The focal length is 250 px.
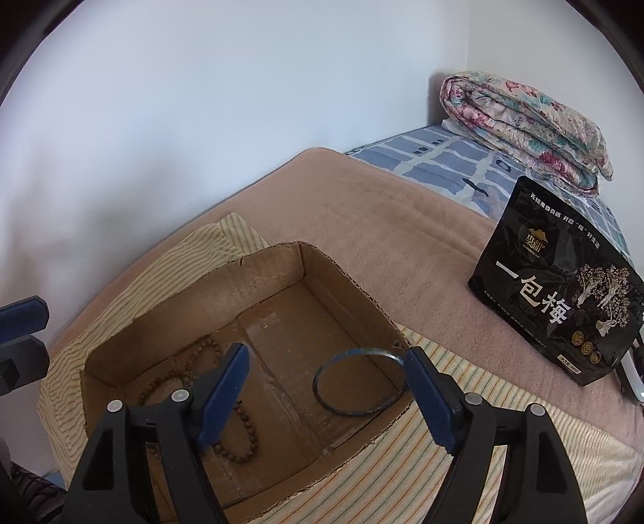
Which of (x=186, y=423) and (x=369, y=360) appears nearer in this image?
(x=186, y=423)

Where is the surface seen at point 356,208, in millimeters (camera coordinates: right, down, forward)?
(49, -109, 362)

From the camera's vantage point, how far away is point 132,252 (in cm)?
31.3

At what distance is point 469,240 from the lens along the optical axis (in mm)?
317

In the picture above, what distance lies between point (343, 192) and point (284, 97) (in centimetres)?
21.8

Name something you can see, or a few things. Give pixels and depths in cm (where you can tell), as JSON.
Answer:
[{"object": "black snack bag", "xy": [555, 298]}, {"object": "brown bead necklace", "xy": [241, 458]}, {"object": "open cardboard box", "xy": [262, 274], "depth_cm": 22.9}, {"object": "thin dark bangle", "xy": [315, 387]}]

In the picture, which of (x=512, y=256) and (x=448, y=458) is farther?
(x=512, y=256)

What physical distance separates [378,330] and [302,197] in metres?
0.272

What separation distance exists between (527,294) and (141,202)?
1.709ft

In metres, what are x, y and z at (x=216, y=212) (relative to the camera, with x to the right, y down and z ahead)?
(-0.174, -0.109, 0.364)

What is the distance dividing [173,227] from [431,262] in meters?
0.399

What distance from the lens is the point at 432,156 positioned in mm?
564

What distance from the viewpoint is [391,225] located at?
0.337m

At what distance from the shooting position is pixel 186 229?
13.50 inches

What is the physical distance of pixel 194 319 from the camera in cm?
20.7

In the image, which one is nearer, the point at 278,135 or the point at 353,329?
the point at 353,329

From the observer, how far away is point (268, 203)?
14.66 inches

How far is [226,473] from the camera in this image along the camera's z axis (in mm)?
144
